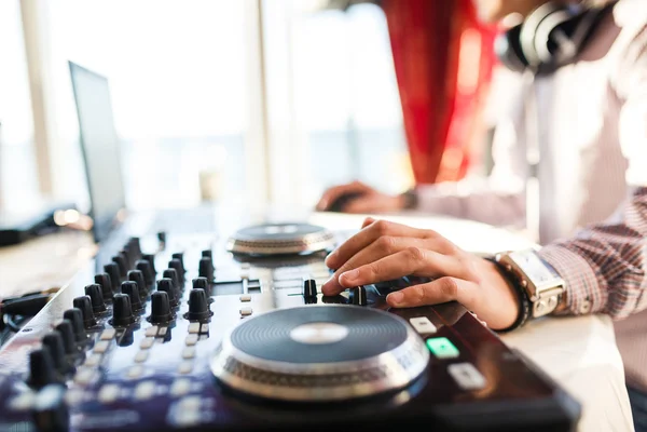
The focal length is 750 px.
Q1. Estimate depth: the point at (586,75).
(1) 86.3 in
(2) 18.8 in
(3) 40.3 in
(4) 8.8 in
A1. 3

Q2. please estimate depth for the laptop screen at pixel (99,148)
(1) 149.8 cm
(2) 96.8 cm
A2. 2

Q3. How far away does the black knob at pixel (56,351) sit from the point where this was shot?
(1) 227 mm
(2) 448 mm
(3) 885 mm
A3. 2

